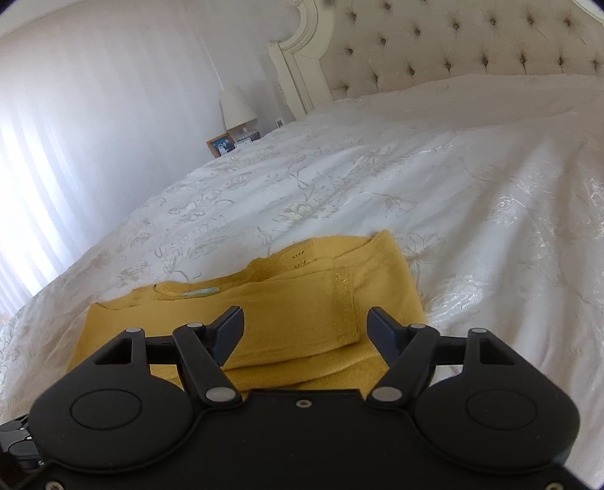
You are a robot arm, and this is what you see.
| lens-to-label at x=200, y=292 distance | 29.6 centimetres |
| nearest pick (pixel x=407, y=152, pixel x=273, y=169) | Pixel x=407, y=152 |
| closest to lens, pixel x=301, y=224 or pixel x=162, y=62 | Pixel x=301, y=224 |
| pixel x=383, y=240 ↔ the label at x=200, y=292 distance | 20.3 centimetres |
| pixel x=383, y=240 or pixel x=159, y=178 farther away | Pixel x=159, y=178 |
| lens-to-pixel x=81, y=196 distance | 103.1 centimetres |
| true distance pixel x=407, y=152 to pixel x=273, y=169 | 27.1 centimetres |
